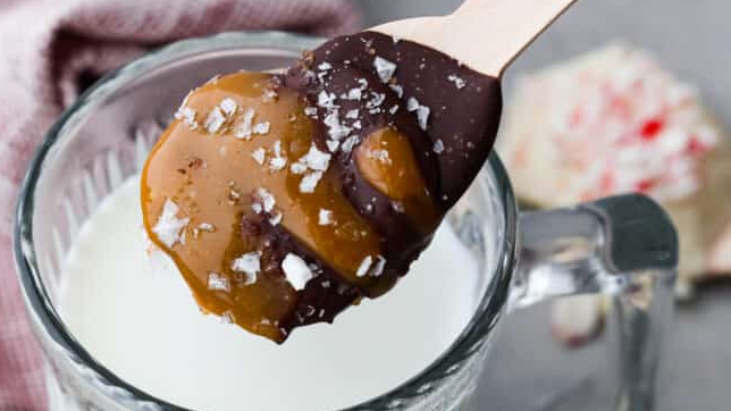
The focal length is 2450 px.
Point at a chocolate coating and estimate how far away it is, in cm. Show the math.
Location: (314, 178)
Edge pixels: (171, 257), (495, 80)
Size in pixels = √((495 - 171)² + (257 - 80)²) = 369 px
Actual size ≈ 5.5 cm
Depth = focal length × actual size / size in pixels = 2450 × 5.5 / 369 = 36.5 cm
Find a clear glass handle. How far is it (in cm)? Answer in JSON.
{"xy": [635, 340], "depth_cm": 42.4}
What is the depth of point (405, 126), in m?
0.363
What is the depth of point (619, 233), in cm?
40.3
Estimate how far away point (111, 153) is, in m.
0.423
